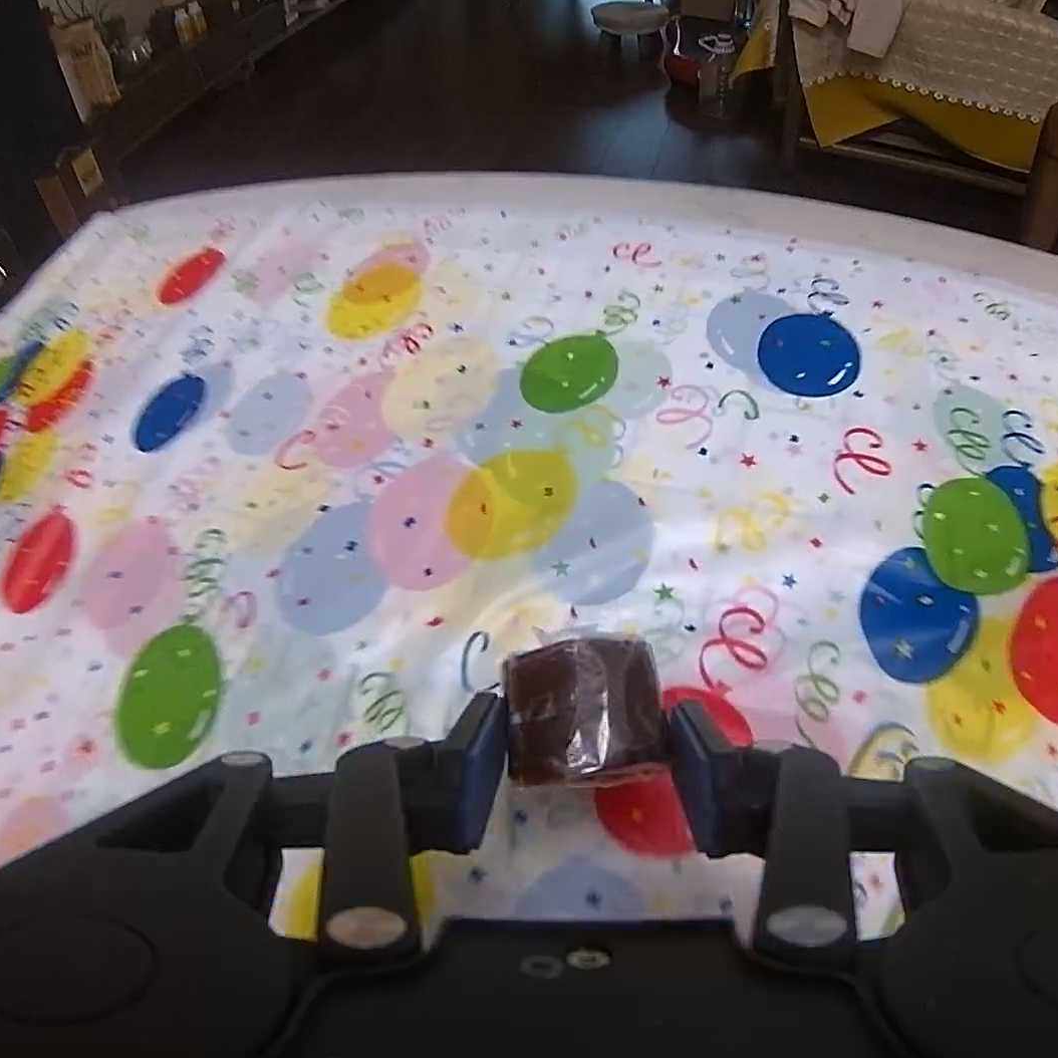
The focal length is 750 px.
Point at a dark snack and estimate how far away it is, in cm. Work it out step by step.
Pixel: (586, 699)
Edge pixels: (582, 638), (589, 781)
Apparent size = sqrt((589 - 582)^2 + (781 - 638)^2) = 143 px
Real size: about 2.9 cm
Depth = focal length * real size / apparent size = 750 * 2.9 / 143 = 15.2 cm
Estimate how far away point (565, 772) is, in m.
0.138
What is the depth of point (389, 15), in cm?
277.3
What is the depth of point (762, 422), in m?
0.273
